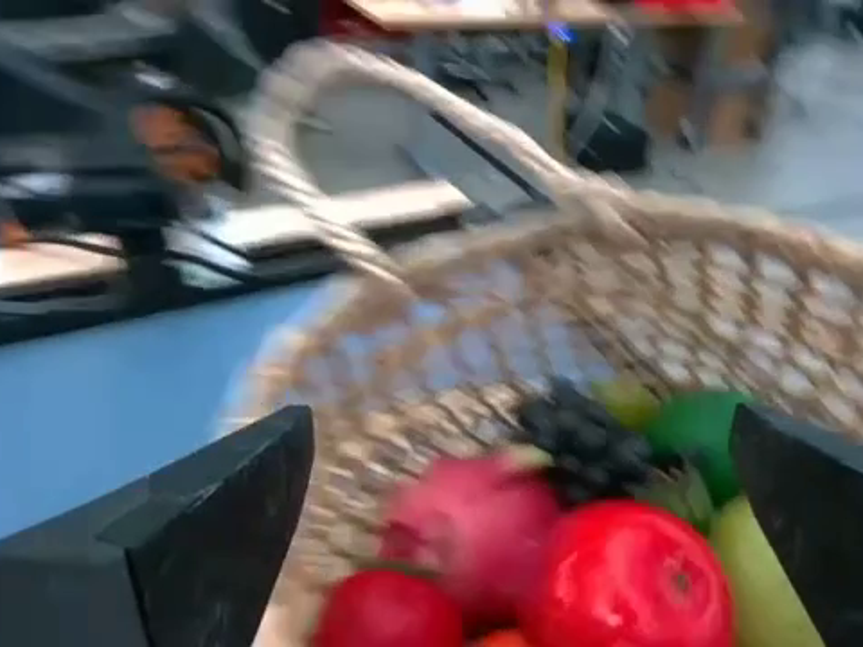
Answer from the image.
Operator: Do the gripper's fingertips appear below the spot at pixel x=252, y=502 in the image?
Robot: No.
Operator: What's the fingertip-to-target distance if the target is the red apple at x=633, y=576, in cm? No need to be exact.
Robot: 12 centimetres.
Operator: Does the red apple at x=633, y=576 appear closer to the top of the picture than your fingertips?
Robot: No.
